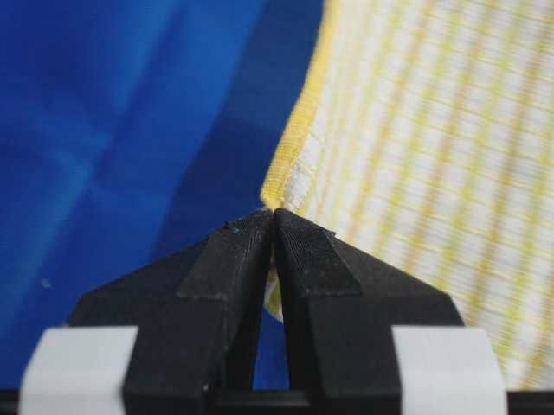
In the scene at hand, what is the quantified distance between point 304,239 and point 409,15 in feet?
0.574

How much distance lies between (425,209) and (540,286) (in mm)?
51

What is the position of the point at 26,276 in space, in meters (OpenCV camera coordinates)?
(-0.097, 0.029, 0.221)

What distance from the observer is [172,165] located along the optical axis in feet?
0.777

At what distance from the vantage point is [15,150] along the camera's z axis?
0.795 ft

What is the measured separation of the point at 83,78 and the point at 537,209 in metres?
0.205

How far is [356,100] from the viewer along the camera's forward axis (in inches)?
9.33

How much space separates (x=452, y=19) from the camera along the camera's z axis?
0.252 metres

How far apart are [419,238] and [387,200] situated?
0.064 ft

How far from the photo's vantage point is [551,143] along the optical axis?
228 mm

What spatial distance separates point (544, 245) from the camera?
0.212 metres

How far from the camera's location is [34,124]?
0.812 feet

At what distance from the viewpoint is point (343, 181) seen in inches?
8.81

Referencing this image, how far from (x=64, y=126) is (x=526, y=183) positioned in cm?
19.9

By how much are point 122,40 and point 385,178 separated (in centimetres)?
14.1

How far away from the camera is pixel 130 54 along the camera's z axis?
259 millimetres

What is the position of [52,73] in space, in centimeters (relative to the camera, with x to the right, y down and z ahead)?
(-10.1, -6.2, 25.7)

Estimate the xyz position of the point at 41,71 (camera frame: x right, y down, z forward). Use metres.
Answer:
(-0.106, -0.063, 0.258)
